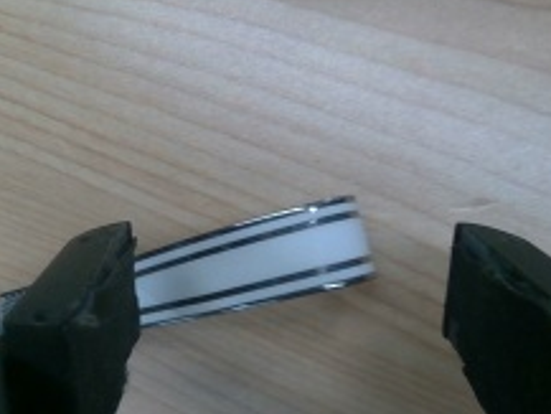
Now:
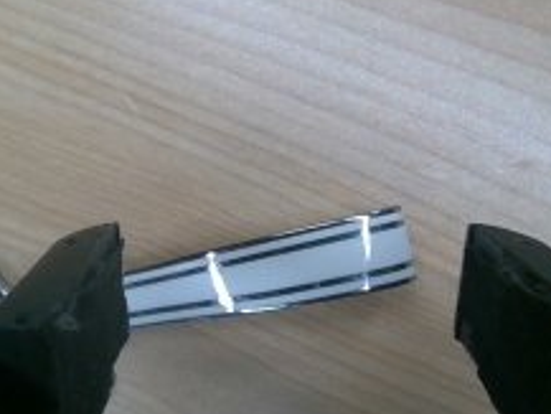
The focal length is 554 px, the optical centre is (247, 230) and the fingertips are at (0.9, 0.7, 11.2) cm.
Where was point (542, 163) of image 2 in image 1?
[500, 202]
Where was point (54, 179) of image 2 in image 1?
out of view
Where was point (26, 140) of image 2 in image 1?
out of view
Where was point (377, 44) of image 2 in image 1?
[314, 77]
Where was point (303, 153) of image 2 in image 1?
[238, 195]
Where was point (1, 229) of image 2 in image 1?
out of view
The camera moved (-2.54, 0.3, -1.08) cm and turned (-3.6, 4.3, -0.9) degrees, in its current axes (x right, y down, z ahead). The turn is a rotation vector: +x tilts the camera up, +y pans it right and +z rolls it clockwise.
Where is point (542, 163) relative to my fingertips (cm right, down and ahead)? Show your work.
Match in image 1: (500, 202)
Lens distortion: small
Without the rotation = (500, 202) rotated by (3.6, -4.3, 0.9) degrees = (453, 172)
Parallax in x = 453 - 542 = -89 px
Pixels from centre = 453 - 247 = 206 px
Depth = (focal length * move right - pixels from centre * move ahead) / parallax = (554 * (-2.54) - 206 * (-1.08)) / (-89) = (-1407.16 - (-222.48)) / (-89) = -1184.68 / (-89) = 13.3 cm
Right of the camera = (x - centre x) * depth / focal length = (542 - 247) * 13.3 / 554 = 7.1 cm
Down from the camera = (y - centre y) * depth / focal length = (163 - 230) * 13.3 / 554 = -1.6 cm
Offset = (right, down, depth) - fingertips = (7.1, -1.6, 13.3) - (0.9, 0.7, 11.2) = (6.2, -2.3, 2.1) cm
If I closed now, would that point be between the fingertips? no
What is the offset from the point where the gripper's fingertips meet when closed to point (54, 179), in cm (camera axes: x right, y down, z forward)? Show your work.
Match in image 1: out of view, so can't triangulate
Depth by eye ≈ 14.9 cm
Right of the camera = (x - centre x) * depth / focal length = (54 - 247) * 14.9 / 554 = -5.2 cm
Down from the camera = (y - centre y) * depth / focal length = (179 - 230) * 14.9 / 554 = -1.4 cm
Offset = (right, down, depth) - fingertips = (-5.2, -1.4, 14.9) - (0.9, 0.7, 11.2) = (-6.1, -2.1, 3.7) cm
If I closed now, would that point be between the fingertips? no
